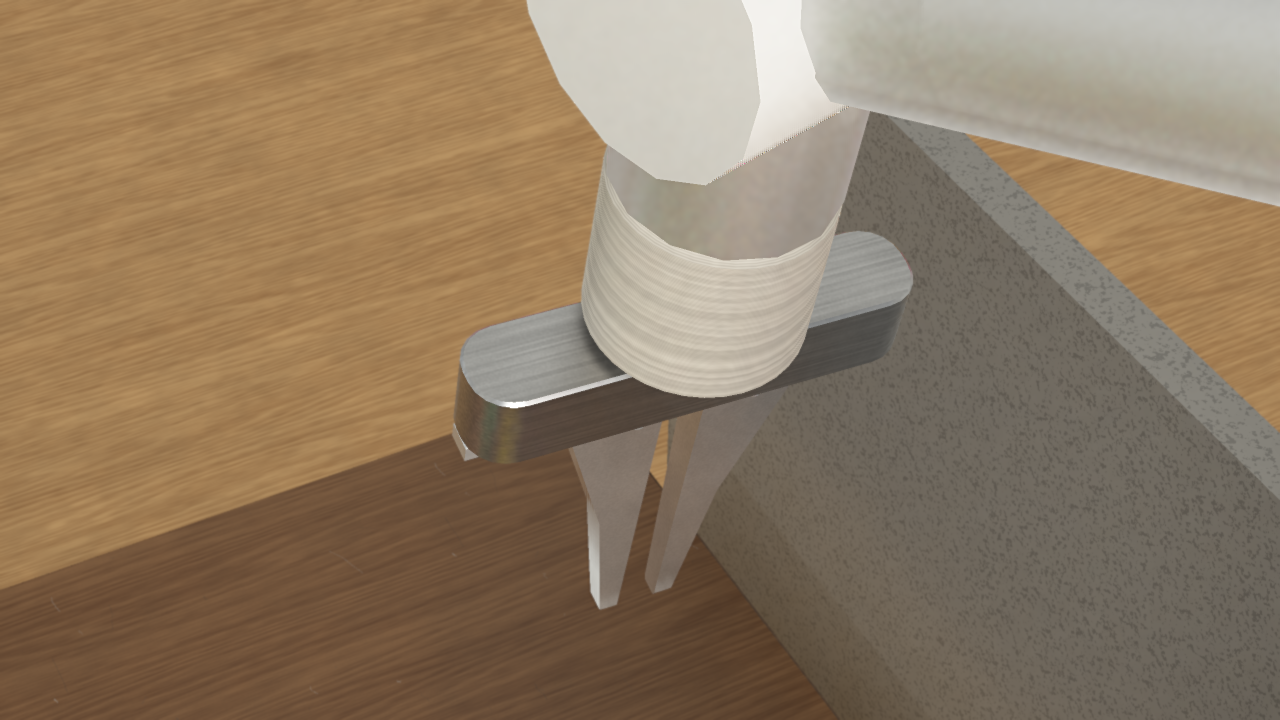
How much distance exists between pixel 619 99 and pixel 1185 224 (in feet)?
7.344

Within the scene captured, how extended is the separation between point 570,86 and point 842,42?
0.079 metres

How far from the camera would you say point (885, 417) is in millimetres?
1018

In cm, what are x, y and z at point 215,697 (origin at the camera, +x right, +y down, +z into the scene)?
(-17.5, 13.9, 102.4)

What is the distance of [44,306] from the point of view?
2.557 m

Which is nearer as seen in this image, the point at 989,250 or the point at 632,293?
the point at 632,293

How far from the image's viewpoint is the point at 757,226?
566 mm

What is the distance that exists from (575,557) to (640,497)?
404mm

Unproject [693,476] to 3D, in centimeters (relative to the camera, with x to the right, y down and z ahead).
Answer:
(1.5, 3.2, 69.0)

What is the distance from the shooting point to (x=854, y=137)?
1.847 feet

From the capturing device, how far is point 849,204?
3.242 feet

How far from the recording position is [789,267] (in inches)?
22.94

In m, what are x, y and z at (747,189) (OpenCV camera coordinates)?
(0.024, -0.038, 0.555)

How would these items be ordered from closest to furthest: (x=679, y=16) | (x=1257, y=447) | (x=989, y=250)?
(x=679, y=16) < (x=1257, y=447) < (x=989, y=250)

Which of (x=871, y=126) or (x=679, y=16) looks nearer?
(x=679, y=16)

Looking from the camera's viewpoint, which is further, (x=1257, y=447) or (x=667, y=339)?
(x=1257, y=447)

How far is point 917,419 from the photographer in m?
0.993

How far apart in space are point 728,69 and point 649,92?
0.097 ft

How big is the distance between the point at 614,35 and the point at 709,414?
0.544ft

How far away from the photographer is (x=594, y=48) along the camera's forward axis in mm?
533

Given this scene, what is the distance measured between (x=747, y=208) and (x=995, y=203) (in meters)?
0.356

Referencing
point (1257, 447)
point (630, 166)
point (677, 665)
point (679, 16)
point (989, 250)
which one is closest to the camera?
point (679, 16)

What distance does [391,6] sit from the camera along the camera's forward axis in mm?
2979
